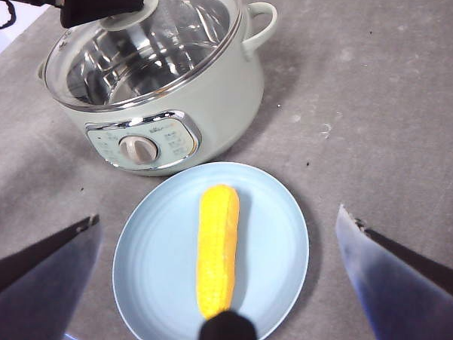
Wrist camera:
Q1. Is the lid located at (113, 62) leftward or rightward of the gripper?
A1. Left.

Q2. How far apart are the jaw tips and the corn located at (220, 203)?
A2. Approximately 0.209 m.

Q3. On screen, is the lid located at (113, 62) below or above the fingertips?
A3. Above.

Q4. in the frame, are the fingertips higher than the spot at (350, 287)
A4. Yes.

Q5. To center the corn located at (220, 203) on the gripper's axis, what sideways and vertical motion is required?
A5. 0.001 m left, 0.094 m down.

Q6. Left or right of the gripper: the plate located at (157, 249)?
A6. Left.

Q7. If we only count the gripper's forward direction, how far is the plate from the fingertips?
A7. Approximately 0.195 m.

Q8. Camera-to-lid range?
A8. Approximately 0.478 m.

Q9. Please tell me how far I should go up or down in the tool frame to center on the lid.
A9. 0.024 m up.

